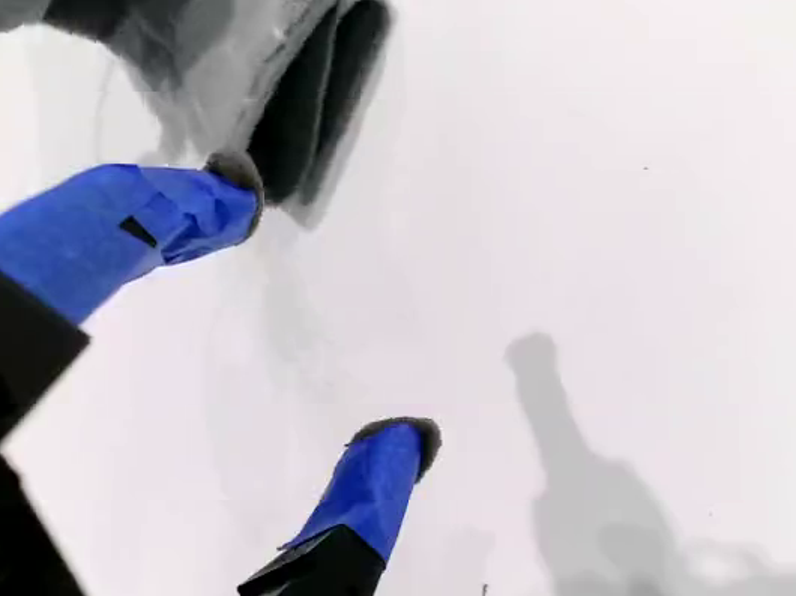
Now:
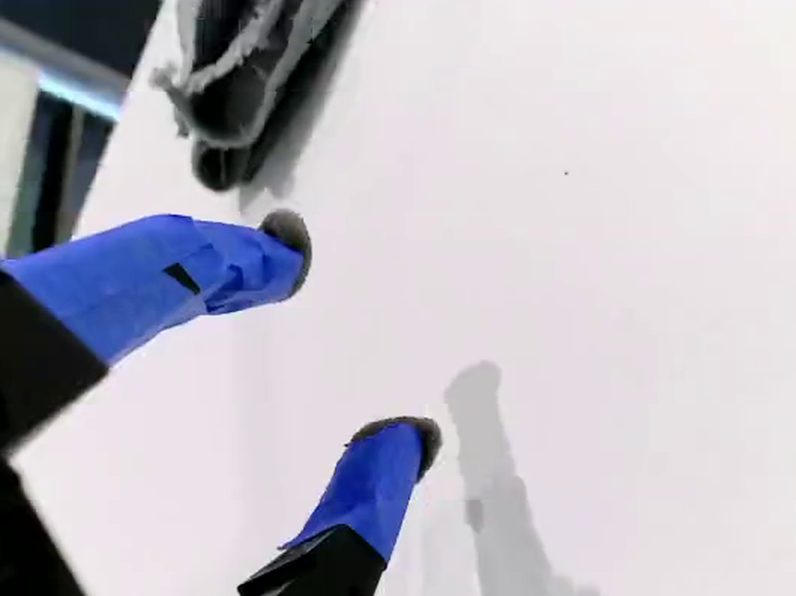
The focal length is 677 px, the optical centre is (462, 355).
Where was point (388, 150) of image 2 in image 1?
[453, 120]
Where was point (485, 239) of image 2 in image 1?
[590, 218]
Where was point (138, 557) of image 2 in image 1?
[210, 482]
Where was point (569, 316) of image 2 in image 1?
[687, 287]
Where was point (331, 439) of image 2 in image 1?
[439, 374]
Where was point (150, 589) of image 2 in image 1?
[238, 506]
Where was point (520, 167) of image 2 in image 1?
[619, 160]
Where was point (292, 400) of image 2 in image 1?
[377, 340]
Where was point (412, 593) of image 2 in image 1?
[563, 484]
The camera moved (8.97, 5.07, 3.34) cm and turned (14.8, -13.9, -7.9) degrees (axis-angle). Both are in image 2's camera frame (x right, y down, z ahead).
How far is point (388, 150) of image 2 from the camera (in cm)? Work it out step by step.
Match in image 1: (453, 120)
Lens distortion: small
Corrected for the turn = (453, 120) rotated by (-14.8, 13.9, 7.9) degrees = (637, 312)
Disparity in x = 637 − 388 = 249 px
Pixels from centre = 637 − 462 = 175 px
Depth = (focal length × move right − pixels from centre × move ahead) / disparity = (677 × 8.97 − 175 × 3.34) / 249 = (6072.69 − 584.5) / 249 = 5488.19 / 249 = 22.0 cm
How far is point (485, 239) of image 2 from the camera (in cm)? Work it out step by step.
Match in image 1: (590, 218)
Lens distortion: small
Corrected for the turn = (590, 218) rotated by (-14.8, 13.9, 7.9) degrees = (776, 423)
Disparity in x = 776 − 485 = 291 px
Pixels from centre = 776 − 462 = 314 px
Depth = (focal length × move right − pixels from centre × move ahead) / disparity = (677 × 8.97 − 314 × 3.34) / 291 = (6072.69 − 1048.76) / 291 = 5023.93 / 291 = 17.3 cm
